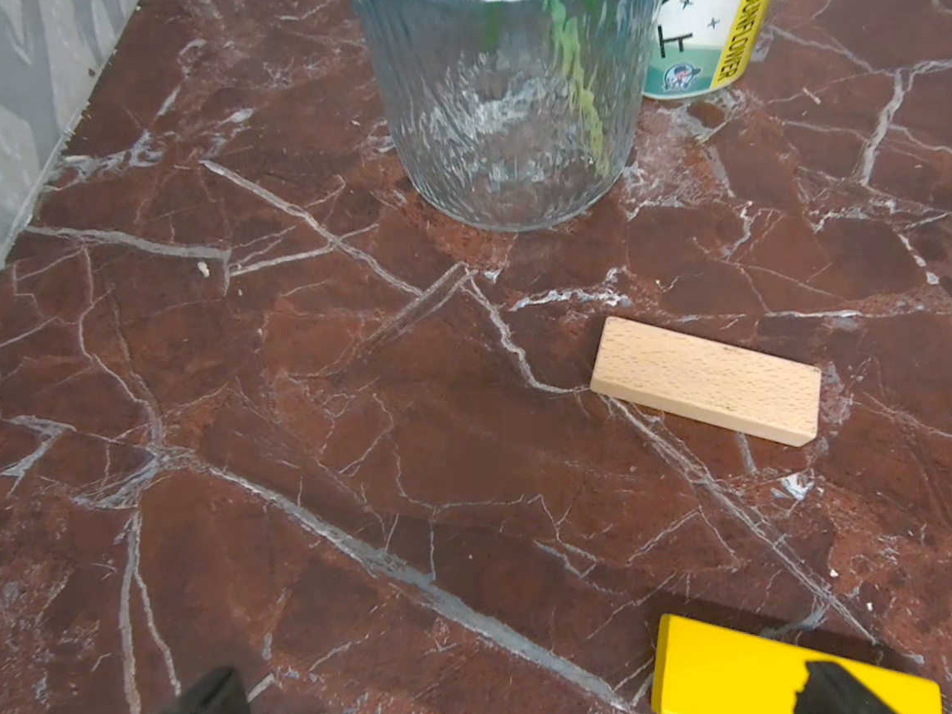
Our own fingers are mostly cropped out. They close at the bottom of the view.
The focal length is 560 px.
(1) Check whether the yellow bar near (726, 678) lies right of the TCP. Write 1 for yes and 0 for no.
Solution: 1
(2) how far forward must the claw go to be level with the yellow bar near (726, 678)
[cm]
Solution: About 6.1 centimetres.
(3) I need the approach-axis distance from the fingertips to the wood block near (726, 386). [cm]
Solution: About 13.8 centimetres.
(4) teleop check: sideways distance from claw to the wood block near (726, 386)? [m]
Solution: Right: 0.083 metres.
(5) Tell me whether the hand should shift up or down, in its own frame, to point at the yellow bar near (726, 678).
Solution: Down.
